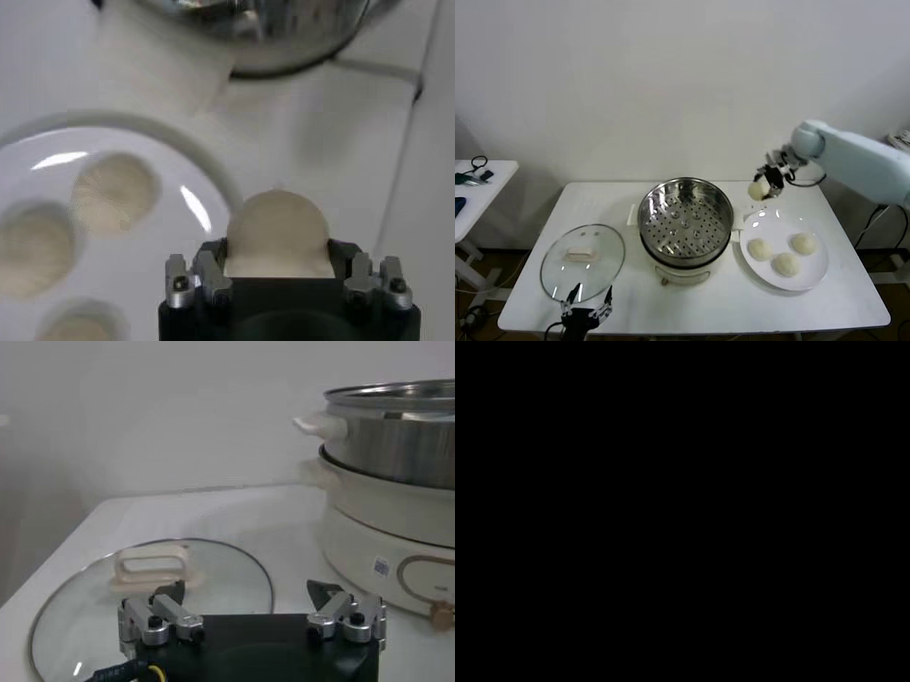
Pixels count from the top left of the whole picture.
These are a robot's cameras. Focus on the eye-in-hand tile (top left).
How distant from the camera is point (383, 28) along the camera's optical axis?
1.523 feet

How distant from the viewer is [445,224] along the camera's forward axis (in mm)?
464

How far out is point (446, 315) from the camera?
17.94 inches

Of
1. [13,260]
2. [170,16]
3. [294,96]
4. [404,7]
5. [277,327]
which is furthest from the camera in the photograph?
[404,7]

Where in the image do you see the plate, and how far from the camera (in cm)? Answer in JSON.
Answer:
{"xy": [69, 149], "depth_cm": 36.5}

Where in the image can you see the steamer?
(240, 24)

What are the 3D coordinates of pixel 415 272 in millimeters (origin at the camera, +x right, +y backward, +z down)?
(271, -450, 147)

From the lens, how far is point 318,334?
0.399 feet

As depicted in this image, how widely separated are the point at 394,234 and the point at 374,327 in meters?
0.363

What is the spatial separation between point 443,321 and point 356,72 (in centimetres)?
38.7

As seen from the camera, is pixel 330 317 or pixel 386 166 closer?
pixel 330 317

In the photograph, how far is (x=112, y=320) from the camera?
376 mm

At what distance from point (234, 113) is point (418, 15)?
33.2 cm

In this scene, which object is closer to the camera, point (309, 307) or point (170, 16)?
point (309, 307)

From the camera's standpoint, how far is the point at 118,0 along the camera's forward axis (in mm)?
207

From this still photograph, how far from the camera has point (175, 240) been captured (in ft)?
1.279

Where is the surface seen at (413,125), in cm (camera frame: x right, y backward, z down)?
(27.4, -46.1, -6.6)

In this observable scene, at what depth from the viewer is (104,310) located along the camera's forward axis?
0.376 metres

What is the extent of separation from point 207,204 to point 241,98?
142 mm
